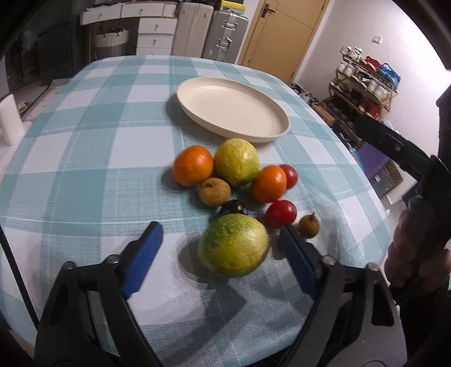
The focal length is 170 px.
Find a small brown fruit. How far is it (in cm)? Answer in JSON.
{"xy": [215, 191], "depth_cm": 17.5}
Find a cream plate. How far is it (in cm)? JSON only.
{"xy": [230, 108], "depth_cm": 34.0}
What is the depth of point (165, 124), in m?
0.27
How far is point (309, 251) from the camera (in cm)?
7.7
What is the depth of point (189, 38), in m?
1.39
